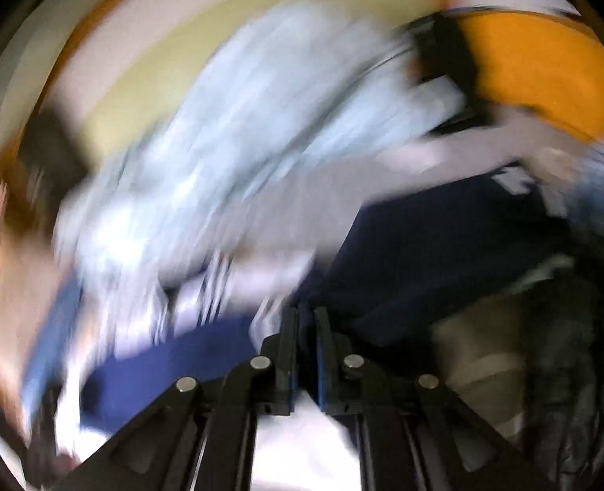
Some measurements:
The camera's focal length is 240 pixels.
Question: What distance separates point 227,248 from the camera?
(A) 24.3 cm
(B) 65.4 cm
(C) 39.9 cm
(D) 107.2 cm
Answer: (C) 39.9 cm

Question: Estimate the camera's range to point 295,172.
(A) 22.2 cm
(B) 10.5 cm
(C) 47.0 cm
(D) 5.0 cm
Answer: (C) 47.0 cm

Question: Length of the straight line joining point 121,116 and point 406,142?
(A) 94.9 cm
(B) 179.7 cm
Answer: (A) 94.9 cm

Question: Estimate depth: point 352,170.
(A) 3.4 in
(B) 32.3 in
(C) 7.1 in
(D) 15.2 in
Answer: (D) 15.2 in

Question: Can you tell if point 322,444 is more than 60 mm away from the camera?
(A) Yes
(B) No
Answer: (A) Yes

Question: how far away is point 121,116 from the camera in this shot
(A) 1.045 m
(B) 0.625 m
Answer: (B) 0.625 m

